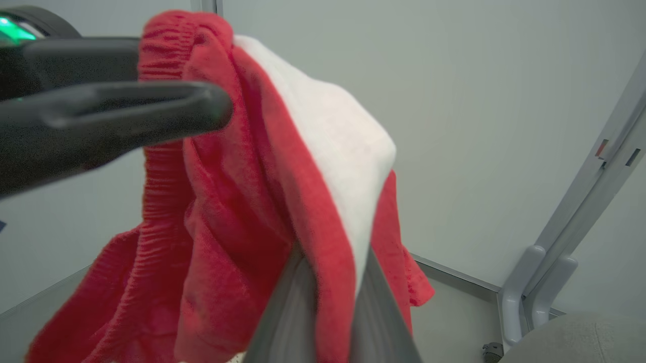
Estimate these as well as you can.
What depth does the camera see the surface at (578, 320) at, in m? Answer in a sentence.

The depth at the surface at (578, 320) is 0.315 meters.

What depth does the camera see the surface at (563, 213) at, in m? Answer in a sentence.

The depth at the surface at (563, 213) is 0.524 meters.

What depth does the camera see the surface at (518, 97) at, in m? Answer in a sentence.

The depth at the surface at (518, 97) is 0.489 meters.

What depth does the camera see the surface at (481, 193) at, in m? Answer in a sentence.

The depth at the surface at (481, 193) is 0.586 meters.

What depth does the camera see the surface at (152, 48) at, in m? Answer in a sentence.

The depth at the surface at (152, 48) is 0.081 meters.

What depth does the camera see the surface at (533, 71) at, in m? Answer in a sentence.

The depth at the surface at (533, 71) is 0.463 meters.

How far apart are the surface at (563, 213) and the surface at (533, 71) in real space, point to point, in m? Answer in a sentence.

The vector from the surface at (563, 213) to the surface at (533, 71) has a length of 0.314 meters.

